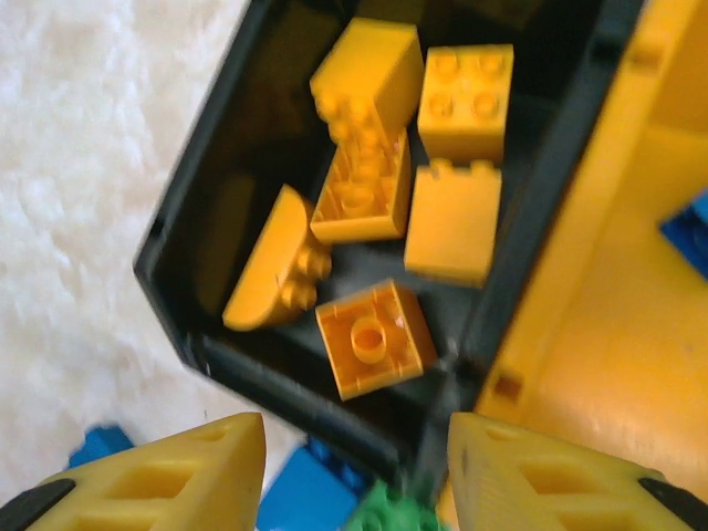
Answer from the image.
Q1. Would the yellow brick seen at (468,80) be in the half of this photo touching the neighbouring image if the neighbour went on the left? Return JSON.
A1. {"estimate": "no"}

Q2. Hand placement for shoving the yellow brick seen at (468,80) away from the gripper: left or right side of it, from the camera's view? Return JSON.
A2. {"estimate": "left"}

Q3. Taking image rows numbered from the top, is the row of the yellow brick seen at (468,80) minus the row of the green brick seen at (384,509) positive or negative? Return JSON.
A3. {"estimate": "negative"}

